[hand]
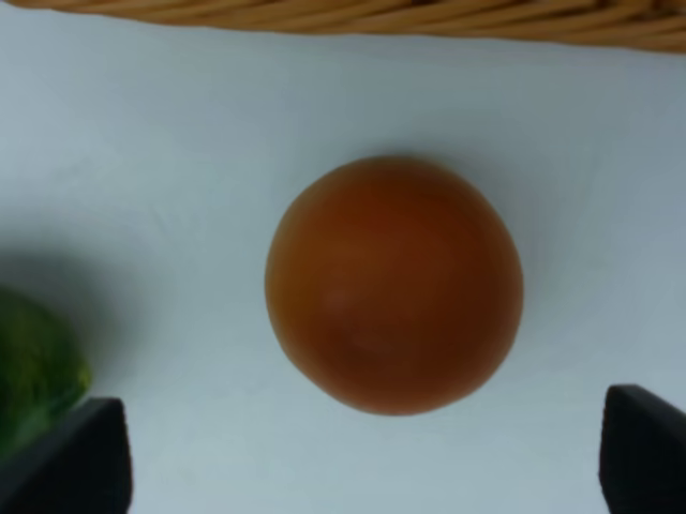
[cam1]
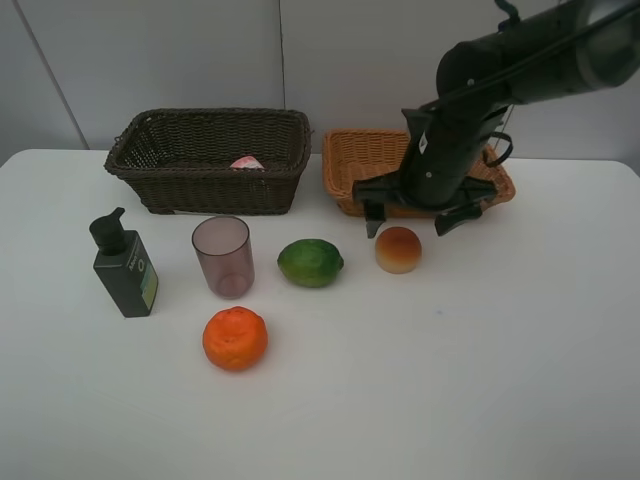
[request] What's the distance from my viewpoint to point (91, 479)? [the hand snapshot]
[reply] 4.1 inches
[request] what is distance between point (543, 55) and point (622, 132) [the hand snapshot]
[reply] 1.3 inches
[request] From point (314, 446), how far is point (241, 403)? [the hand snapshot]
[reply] 1.1 inches
